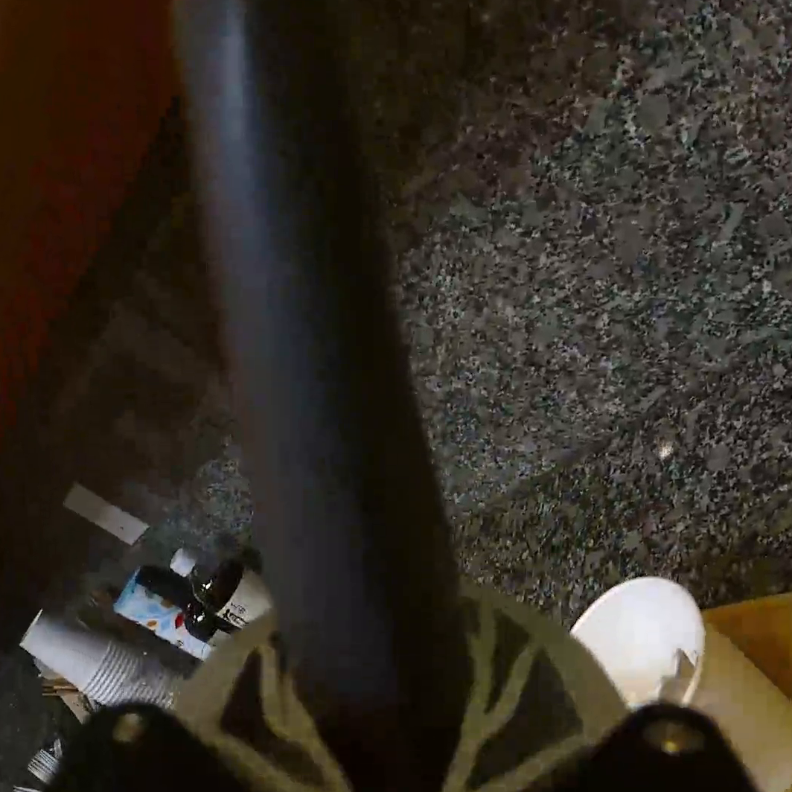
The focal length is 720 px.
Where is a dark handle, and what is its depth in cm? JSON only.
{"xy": [353, 529], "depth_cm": 8.1}
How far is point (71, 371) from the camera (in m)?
0.76
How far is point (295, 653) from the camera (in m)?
0.09
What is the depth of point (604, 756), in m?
0.07
